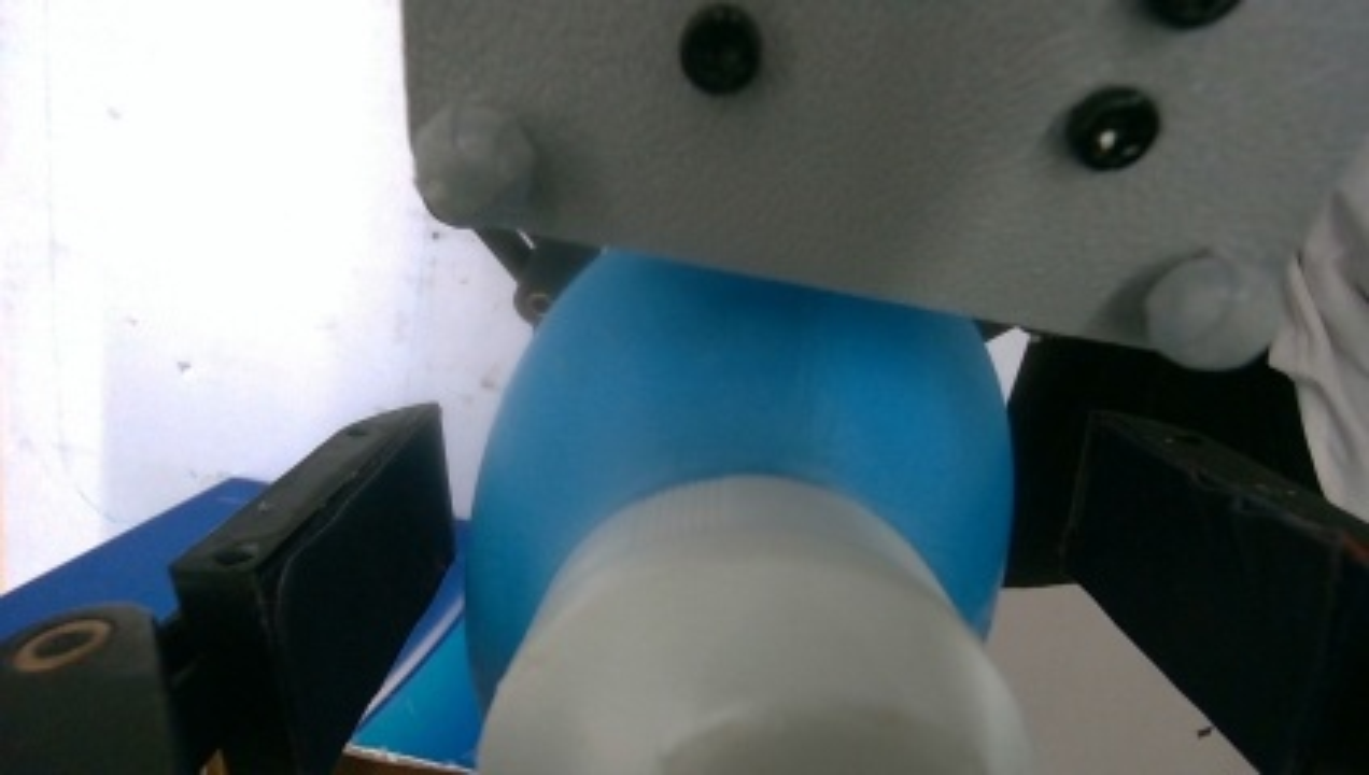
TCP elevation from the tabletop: 9.2 inches
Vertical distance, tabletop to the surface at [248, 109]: 0.0 inches
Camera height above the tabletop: 13.5 inches
